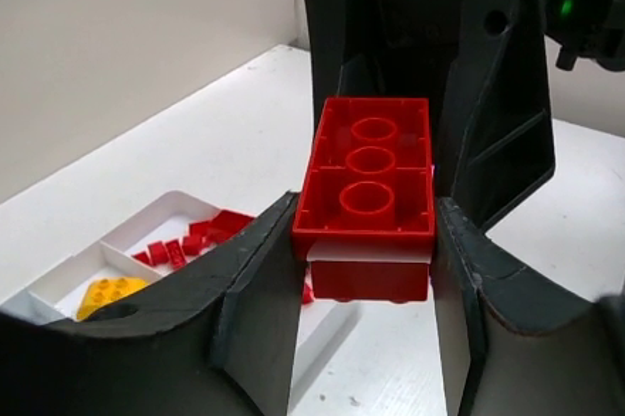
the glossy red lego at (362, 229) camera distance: 12cm.
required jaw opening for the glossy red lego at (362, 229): 3cm.
